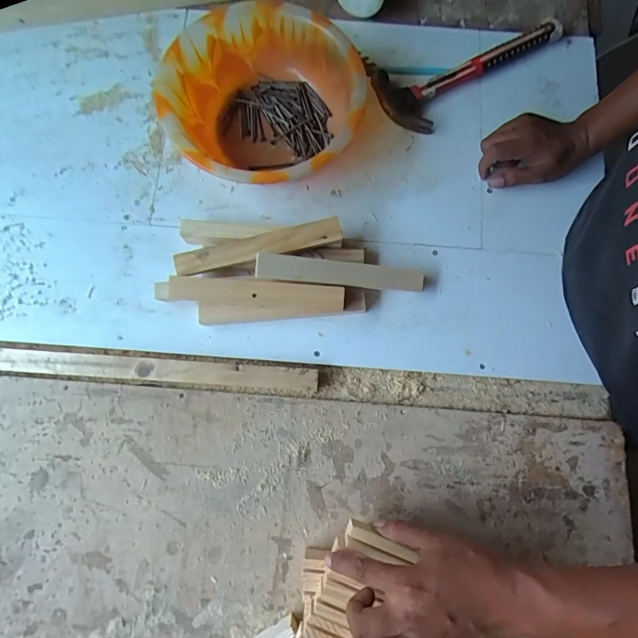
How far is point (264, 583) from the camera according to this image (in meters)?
0.403

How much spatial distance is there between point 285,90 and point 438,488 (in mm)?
533

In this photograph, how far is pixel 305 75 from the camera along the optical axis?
0.489m

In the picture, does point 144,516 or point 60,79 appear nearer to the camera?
point 144,516

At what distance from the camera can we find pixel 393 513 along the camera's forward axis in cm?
41.7

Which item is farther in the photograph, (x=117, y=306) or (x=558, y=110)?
(x=558, y=110)

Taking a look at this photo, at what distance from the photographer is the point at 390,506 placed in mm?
419

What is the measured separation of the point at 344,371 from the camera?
0.460 meters

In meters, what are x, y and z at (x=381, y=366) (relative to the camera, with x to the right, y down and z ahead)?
(0.075, 0.057, 0.455)

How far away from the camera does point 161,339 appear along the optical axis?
0.457 metres

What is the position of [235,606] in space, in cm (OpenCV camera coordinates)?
(-8.6, 29.9, 39.9)

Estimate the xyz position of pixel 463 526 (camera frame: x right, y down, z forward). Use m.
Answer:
(0.158, 0.226, 0.414)

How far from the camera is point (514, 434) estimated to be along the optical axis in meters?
0.434

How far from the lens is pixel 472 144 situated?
1.668 feet

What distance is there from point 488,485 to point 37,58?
819mm

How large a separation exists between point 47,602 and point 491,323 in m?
0.571

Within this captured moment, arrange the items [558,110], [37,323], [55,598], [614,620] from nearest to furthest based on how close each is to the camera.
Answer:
[614,620], [55,598], [37,323], [558,110]

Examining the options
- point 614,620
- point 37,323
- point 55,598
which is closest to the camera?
point 614,620

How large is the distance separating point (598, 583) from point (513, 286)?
0.993ft

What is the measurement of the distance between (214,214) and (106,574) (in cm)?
42.1

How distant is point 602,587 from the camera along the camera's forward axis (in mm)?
275

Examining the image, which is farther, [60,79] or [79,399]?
[60,79]

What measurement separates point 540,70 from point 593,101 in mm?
83
